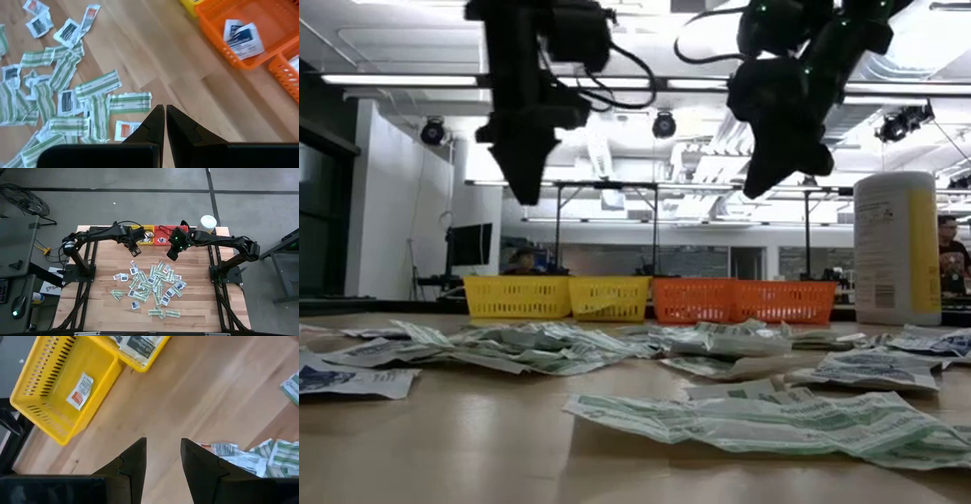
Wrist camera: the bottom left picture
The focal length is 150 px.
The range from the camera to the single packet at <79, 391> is 25.8 cm.
